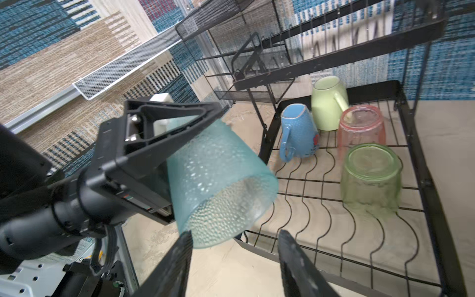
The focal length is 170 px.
[request] Swiping the translucent pink tumbler at (362, 121) toward the gripper: left or right, from the camera's view?
[reply] Left.
[request] If the photo were flipped upside down, which of the pale green mug at (329, 93) or the light blue mug at (299, 144) would end up nearer the bottom edge?
[reply] The pale green mug.
